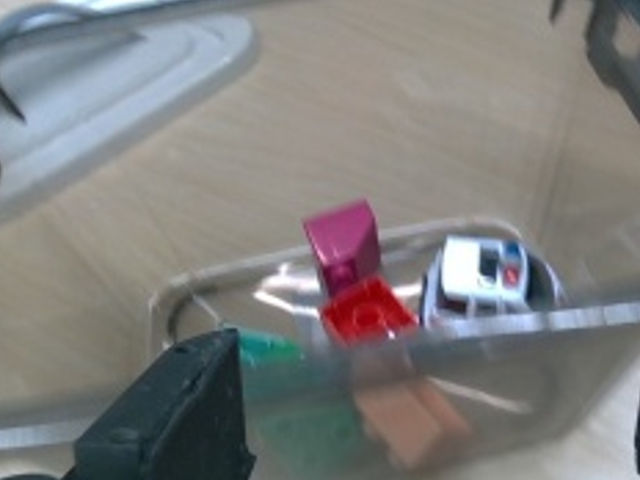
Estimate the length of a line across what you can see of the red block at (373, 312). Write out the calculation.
Real span ~ 3.1 cm
Endpoints: (335, 336), (396, 299)
Span in pixels = sqrt((396 - 335)**2 + (336 - 299)**2) = 71 px
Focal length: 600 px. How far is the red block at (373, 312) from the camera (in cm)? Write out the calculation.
Depth = focal length * real span / span in pixels = 600 * 3.1 / 71 = 26.2 cm
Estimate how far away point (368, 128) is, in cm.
26.5
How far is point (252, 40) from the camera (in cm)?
22.2
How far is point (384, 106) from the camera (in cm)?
25.7
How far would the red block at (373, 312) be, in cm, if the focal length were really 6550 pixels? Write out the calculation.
Depth = focal length * real span / span in pixels = 6550 * 3.1 / 71 = 286.0 cm
